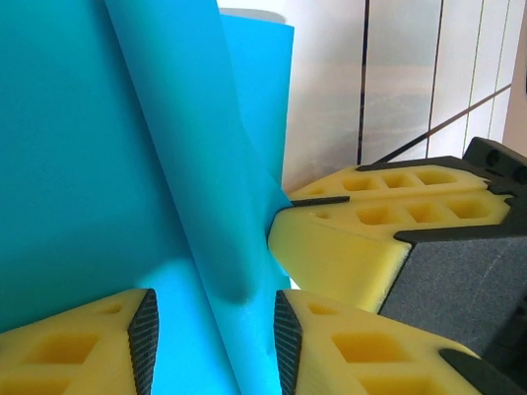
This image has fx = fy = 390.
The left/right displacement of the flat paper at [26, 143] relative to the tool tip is 3 centimetres left.
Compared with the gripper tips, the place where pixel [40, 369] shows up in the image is lower.
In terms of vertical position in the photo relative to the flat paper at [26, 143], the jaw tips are further down.
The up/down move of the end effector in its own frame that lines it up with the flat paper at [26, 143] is 4 centimetres up.
